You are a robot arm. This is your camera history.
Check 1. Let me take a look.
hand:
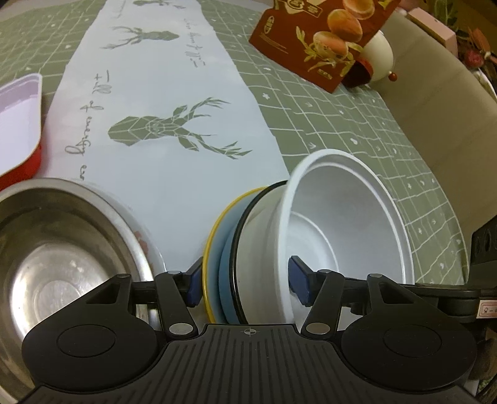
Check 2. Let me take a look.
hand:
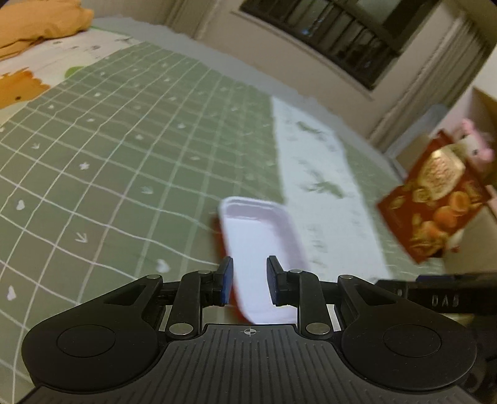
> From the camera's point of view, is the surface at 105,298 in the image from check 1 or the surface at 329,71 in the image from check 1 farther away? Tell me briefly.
The surface at 329,71 in the image from check 1 is further away.
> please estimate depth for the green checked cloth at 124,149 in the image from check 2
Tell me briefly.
The depth is 30.7 cm.
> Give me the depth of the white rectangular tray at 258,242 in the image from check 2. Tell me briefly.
Roughly 32.8 cm.
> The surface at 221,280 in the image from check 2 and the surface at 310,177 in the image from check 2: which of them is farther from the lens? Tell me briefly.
It would be the surface at 310,177 in the image from check 2.
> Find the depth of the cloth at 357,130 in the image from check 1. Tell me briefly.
The depth is 41.9 cm.
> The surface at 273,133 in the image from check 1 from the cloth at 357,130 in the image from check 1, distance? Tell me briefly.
About 22.7 cm.
